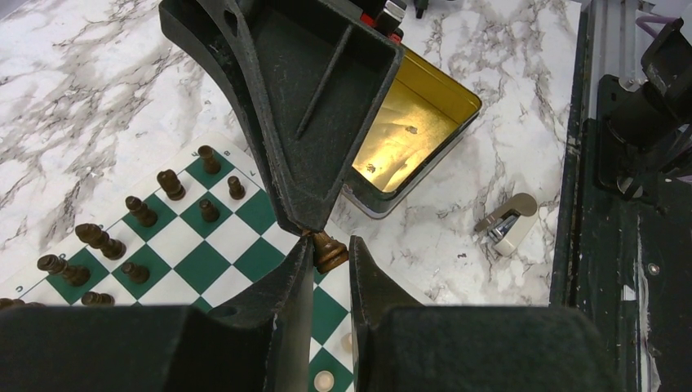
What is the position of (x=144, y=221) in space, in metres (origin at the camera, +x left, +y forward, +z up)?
(0.190, 0.324, -0.020)

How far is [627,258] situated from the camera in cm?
37.2

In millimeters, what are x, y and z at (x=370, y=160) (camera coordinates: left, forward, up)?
(-23, 392, 44)

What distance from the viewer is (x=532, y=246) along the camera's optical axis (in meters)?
0.369

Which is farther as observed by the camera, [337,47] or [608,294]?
[608,294]

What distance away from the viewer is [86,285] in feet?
0.992

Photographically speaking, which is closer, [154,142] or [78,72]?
[154,142]

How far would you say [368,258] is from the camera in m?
0.116

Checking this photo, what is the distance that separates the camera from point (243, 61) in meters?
0.132

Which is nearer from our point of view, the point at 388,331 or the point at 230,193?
the point at 388,331

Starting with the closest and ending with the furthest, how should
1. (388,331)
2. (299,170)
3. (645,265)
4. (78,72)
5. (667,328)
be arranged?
(388,331) < (299,170) < (667,328) < (645,265) < (78,72)

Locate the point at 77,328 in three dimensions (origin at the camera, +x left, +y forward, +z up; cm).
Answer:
(2.6, 3.3, -1.2)

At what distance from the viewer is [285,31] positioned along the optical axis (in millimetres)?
141

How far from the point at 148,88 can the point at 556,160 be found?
49.2cm

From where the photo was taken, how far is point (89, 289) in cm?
30.1

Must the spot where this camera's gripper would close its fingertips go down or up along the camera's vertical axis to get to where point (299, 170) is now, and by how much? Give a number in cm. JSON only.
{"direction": "up", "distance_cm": 3.0}

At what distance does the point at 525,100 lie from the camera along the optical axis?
1.532ft

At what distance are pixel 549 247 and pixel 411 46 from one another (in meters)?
0.315

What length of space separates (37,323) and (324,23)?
13.5 centimetres

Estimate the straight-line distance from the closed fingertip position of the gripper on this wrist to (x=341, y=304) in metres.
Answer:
0.185

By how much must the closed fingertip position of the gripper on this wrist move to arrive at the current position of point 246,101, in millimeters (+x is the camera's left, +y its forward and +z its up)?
(38, 6, 62)

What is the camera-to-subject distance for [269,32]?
13.9 cm

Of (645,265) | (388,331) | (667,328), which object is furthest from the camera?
(645,265)

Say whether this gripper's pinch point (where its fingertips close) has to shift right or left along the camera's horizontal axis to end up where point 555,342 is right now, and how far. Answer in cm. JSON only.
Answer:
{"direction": "right", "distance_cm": 2.6}

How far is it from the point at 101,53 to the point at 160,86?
0.093 metres

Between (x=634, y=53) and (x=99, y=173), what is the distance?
74.2cm

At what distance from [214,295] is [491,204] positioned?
0.296 m
